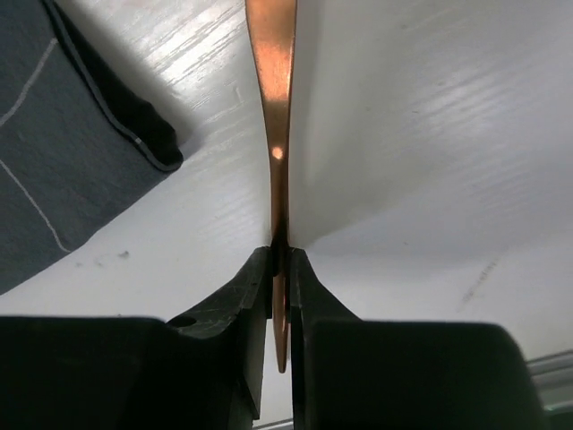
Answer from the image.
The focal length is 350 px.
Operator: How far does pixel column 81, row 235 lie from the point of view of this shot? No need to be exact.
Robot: It's about 6 in away.
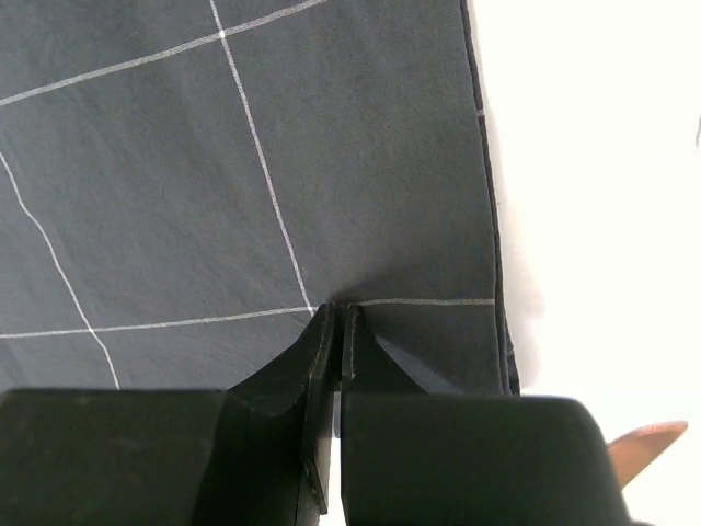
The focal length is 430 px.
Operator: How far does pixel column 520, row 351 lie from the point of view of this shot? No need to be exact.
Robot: It's about 5 in away.
